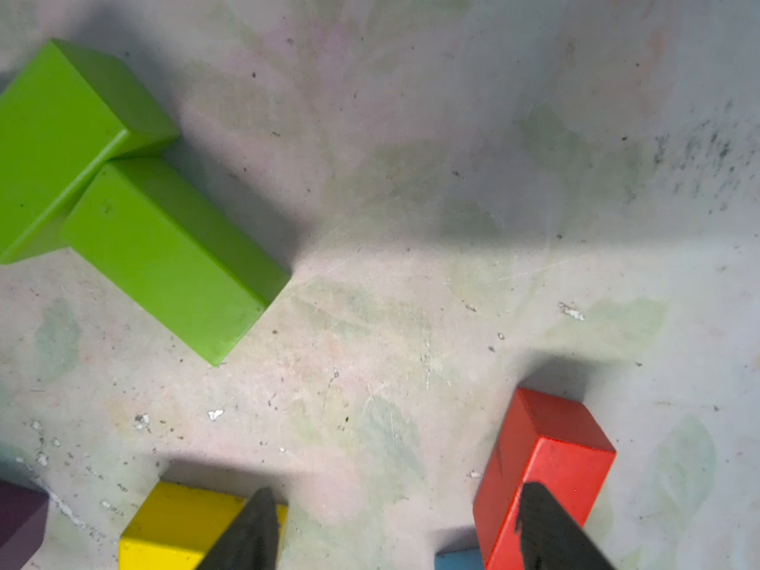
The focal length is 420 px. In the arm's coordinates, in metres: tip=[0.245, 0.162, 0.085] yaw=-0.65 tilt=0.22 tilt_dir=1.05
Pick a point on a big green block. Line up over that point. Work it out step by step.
Big green block: pixel (74, 115)
Going straight down, the gripper lands at: (394, 347)
Offset right in the picture ~ -0.090 m
Offset up in the picture ~ 0.080 m
Picture right, in the arm's axes = (cos(yaw), sin(yaw)) = (cos(-0.65), sin(-0.65)) = (0.796, -0.605)
Picture up, in the arm's axes = (-sin(yaw), cos(yaw)) = (0.605, 0.796)
Move = offset right * picture right + offset up * picture up = -0.090 * (0.796, -0.605) + 0.080 * (0.605, 0.796) = (-0.023, 0.118) m
New position = tip + move = (0.245, 0.162) + (-0.023, 0.118) = (0.222, 0.280) m
Distance to move = sqrt((-0.023)**2 + 0.118**2) = 0.120 m
Lined up to begin with (within 0.02 m)? 0.120 >= 0.02, so no
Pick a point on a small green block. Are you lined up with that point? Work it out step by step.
Small green block: pixel (144, 225)
Going straight down, the gripper lands at: (394, 347)
Offset right in the picture ~ -0.075 m
Offset up in the picture ~ 0.051 m
Picture right, in the arm's axes = (cos(yaw), sin(yaw)) = (cos(-0.65), sin(-0.65)) = (0.796, -0.605)
Picture up, in the arm's axes = (-sin(yaw), cos(yaw)) = (0.605, 0.796)
Move = offset right * picture right + offset up * picture up = -0.075 * (0.796, -0.605) + 0.051 * (0.605, 0.796) = (-0.029, 0.086) m
New position = tip + move = (0.245, 0.162) + (-0.029, 0.086) = (0.216, 0.248) m
Distance to move = sqrt((-0.029)**2 + 0.086**2) = 0.091 m
Lined up (within 0.02 m)? 0.091 >= 0.02, so no
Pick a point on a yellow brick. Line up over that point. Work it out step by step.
Yellow brick: pixel (181, 522)
Going straight down, the gripper lands at: (394, 347)
Offset right in the picture ~ -0.085 m
Offset up in the picture ~ -0.066 m
Picture right, in the arm's axes = (cos(yaw), sin(yaw)) = (cos(-0.65), sin(-0.65)) = (0.796, -0.605)
Picture up, in the arm's axes = (-sin(yaw), cos(yaw)) = (0.605, 0.796)
Move = offset right * picture right + offset up * picture up = -0.085 * (0.796, -0.605) + (-0.066) * (0.605, 0.796) = (-0.108, -0.001) m
New position = tip + move = (0.245, 0.162) + (-0.108, -0.001) = (0.137, 0.161) m
Distance to move = sqrt((-0.108)**2 + (-0.001)**2) = 0.108 m
Lined up to begin with (within 0.02 m)? 0.108 >= 0.02, so no
